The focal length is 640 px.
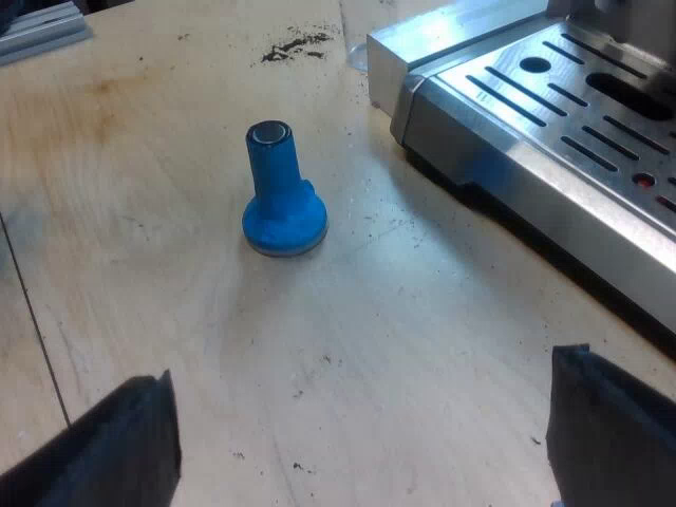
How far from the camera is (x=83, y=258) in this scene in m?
0.380

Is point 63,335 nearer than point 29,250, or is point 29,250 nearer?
point 63,335

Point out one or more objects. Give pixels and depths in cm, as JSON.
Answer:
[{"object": "slotted steel drip tray", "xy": [549, 106], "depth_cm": 36.2}]

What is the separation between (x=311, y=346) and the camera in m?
0.326

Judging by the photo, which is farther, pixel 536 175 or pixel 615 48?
pixel 615 48

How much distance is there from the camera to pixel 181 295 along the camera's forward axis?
35.6 cm

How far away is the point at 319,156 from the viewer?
1.434 feet

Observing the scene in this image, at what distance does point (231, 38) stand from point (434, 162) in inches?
10.20

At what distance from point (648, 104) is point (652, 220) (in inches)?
3.89

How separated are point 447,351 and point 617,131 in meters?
0.147

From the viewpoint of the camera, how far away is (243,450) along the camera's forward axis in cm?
28.9

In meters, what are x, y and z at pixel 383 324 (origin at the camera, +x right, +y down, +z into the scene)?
(0.019, 0.031, 0.334)

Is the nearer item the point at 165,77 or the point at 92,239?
the point at 92,239

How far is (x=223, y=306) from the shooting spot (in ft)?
1.143

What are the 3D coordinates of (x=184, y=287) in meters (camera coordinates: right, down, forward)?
(-0.091, 0.013, 0.359)

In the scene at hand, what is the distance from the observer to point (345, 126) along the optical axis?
18.12 inches

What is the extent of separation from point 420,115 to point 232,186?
12.9 centimetres

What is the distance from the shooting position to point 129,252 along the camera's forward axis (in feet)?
1.250
